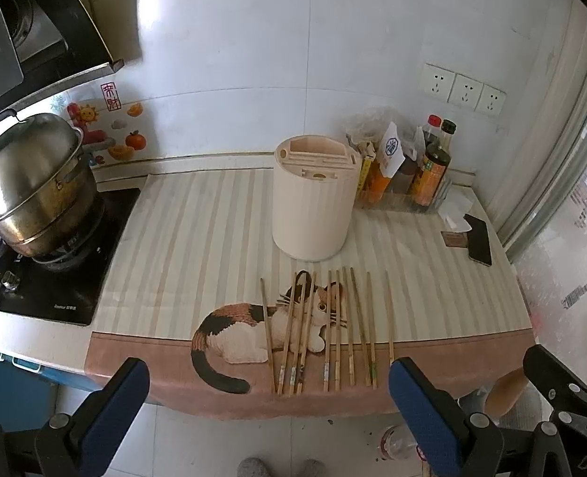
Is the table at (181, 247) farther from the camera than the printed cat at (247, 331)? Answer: yes
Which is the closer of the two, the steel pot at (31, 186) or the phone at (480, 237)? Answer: steel pot
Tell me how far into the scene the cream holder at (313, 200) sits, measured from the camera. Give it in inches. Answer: 17.9
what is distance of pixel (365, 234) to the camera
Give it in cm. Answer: 63.5
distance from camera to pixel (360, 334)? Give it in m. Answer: 0.485
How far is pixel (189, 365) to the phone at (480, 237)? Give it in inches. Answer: 29.9
